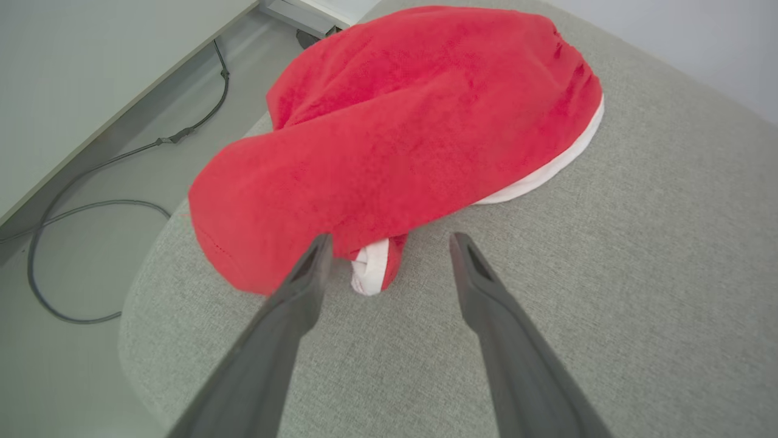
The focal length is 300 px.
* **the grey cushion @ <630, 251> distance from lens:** 17.9 cm
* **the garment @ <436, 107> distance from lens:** 16.1 cm
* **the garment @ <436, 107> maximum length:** 25.3 cm
